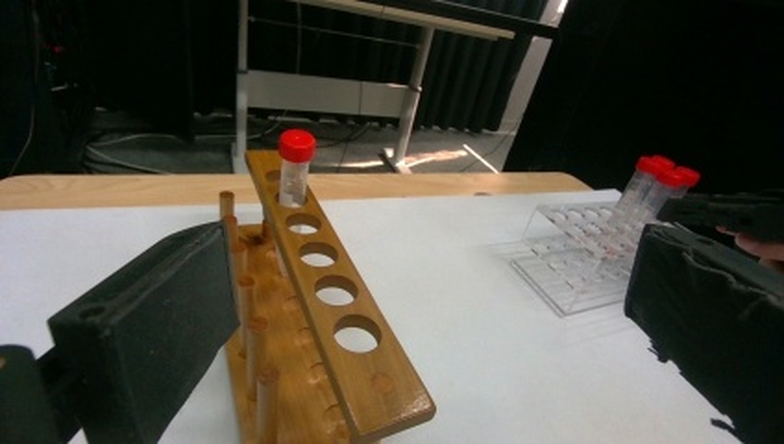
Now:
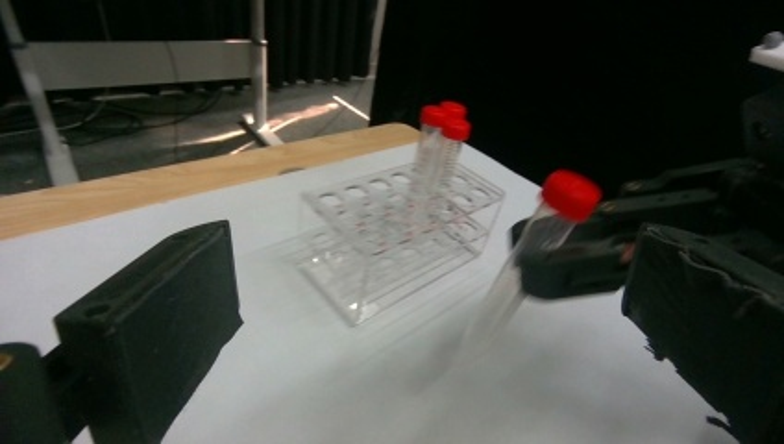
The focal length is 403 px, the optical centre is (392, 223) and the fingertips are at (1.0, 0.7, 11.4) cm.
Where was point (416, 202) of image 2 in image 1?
[621, 231]
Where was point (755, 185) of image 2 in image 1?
out of view
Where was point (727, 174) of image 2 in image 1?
out of view
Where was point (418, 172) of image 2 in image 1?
[621, 209]
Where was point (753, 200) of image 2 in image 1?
out of view
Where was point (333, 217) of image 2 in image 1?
[567, 227]
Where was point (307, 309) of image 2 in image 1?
[523, 297]
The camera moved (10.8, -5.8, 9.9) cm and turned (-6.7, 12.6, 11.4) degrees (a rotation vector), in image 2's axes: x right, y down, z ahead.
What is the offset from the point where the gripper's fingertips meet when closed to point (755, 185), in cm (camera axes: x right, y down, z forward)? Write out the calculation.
Same point in image 1: out of view, so can't triangulate
Depth ≈ 17.1 cm
Right of the camera ≈ 15.6 cm
Down from the camera ≈ -1.6 cm
From the fingertips = (right, down, depth) − fingertips = (15.6, -1.6, 17.1) − (1.0, 0.7, 11.4) = (14.6, -2.3, 5.7) cm
Would closing now pinch that exact spot? no
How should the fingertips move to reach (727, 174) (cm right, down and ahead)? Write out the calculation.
Same point in image 1: out of view, so can't triangulate
Depth ≈ 18.1 cm
Right of the camera ≈ 15.2 cm
Down from the camera ≈ -2.2 cm
From the fingertips = (right, down, depth) − fingertips = (15.2, -2.2, 18.1) − (1.0, 0.7, 11.4) = (14.2, -2.9, 6.7) cm
Would closing now pinch that exact spot? no
